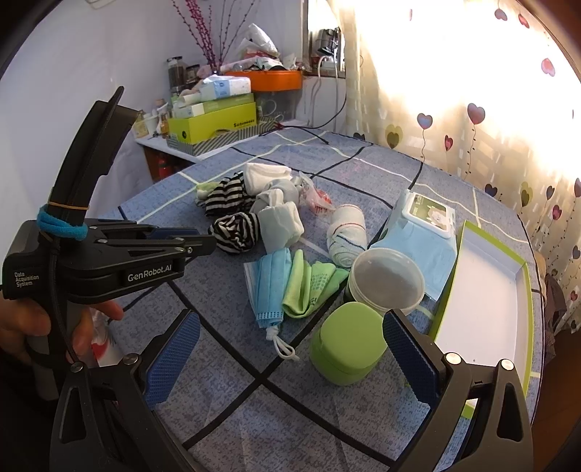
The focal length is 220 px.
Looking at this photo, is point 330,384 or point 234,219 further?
point 234,219

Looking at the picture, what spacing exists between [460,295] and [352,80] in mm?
612

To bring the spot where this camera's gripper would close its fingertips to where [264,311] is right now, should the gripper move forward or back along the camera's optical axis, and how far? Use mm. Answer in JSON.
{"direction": "forward", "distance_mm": 57}

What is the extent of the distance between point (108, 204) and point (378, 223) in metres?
1.237

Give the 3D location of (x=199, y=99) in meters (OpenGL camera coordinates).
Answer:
(-0.275, 0.452, -0.534)

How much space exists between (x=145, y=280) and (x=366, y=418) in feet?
0.633

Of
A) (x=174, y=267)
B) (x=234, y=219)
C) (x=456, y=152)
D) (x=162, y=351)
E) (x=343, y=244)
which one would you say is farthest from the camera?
(x=456, y=152)

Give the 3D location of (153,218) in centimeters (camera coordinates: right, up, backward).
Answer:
(-23.3, 4.9, -32.9)

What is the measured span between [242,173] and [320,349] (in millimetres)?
263

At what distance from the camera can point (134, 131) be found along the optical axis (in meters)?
0.802

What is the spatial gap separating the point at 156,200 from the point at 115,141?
0.337m

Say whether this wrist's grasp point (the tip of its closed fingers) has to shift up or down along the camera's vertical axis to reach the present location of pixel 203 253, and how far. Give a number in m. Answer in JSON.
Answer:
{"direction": "up", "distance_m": 0.030}

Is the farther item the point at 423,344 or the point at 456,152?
the point at 456,152

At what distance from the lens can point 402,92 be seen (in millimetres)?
461

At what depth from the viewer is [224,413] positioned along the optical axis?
5.56 inches

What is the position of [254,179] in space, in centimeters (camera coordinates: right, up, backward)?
(-5.0, 9.7, -30.7)

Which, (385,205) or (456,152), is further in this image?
(456,152)

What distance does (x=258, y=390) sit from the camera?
160mm

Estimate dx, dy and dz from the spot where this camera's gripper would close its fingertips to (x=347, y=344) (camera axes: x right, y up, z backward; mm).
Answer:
(37, -28, -6)

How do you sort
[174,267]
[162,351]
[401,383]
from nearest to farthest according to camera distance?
[162,351] → [174,267] → [401,383]

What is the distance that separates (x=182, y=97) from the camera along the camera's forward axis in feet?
1.655

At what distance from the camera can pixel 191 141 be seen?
54.7cm

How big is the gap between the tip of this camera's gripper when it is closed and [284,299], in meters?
0.058

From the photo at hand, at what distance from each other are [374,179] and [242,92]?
496 millimetres

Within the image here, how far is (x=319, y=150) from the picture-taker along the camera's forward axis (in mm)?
518

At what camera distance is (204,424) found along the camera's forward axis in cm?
13.1

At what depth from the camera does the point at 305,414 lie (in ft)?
0.474
